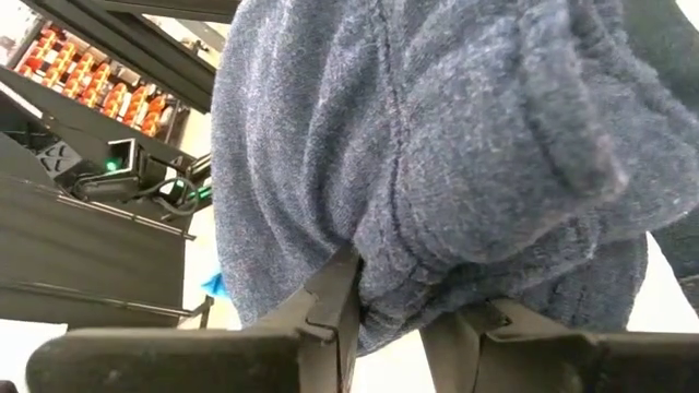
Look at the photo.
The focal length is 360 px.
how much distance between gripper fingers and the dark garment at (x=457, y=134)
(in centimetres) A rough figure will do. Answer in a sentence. The dark garment at (x=457, y=134) is located 5 cm from the end effector's fingertips.
